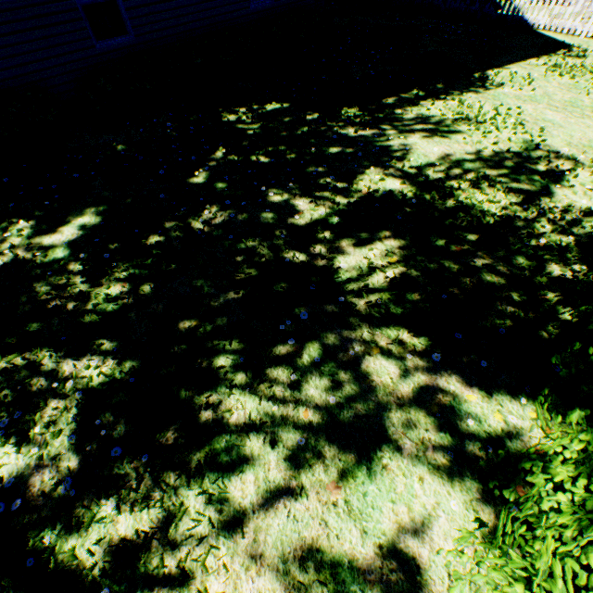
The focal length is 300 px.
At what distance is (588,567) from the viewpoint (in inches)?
93.4

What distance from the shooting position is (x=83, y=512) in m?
2.66

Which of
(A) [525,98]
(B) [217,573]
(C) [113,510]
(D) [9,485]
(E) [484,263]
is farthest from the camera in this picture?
(A) [525,98]

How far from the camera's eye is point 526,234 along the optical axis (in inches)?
181

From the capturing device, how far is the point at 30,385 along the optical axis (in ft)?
10.9

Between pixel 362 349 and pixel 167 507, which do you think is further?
pixel 362 349

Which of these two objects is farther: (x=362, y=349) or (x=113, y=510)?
(x=362, y=349)

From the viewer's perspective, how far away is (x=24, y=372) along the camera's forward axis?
3.44 m

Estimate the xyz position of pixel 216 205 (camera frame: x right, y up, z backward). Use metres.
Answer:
(-1.40, 1.60, -5.19)

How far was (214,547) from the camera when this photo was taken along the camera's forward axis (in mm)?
2473

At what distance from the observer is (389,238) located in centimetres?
464

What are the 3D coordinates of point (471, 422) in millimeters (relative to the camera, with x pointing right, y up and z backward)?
(1753, -1270, -2977)

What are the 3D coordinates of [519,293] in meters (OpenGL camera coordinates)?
(2.97, 0.04, -3.96)

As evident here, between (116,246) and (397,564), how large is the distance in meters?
5.13

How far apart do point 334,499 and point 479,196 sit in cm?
525

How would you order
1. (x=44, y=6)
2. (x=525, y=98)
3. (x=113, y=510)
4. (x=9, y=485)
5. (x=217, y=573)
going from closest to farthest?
(x=217, y=573)
(x=113, y=510)
(x=9, y=485)
(x=44, y=6)
(x=525, y=98)

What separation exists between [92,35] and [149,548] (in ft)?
33.4

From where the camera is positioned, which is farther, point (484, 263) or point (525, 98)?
point (525, 98)

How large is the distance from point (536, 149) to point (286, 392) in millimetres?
7060

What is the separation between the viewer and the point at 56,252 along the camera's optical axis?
4.57m

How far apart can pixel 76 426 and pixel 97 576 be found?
4.36 ft

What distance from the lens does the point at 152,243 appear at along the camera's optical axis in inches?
183

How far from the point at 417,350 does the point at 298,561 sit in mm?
2359
